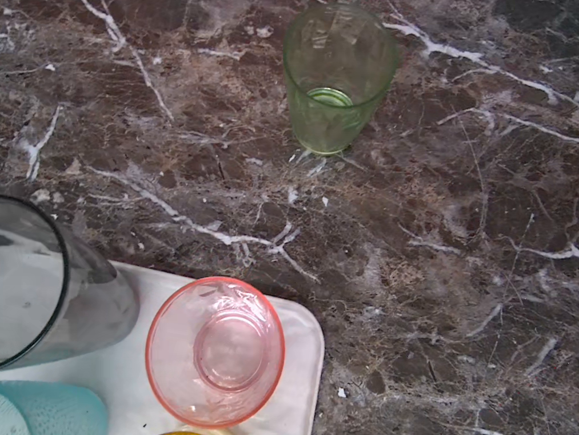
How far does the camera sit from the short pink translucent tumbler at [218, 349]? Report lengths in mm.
311mm, roughly.
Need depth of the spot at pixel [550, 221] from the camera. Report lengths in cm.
The camera is 36cm from the spot at pixel [550, 221].
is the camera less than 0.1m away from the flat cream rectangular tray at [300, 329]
No
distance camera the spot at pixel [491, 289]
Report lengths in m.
0.34m or so.
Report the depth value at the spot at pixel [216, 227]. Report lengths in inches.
It's roughly 14in from the lens.
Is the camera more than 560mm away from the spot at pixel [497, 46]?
No
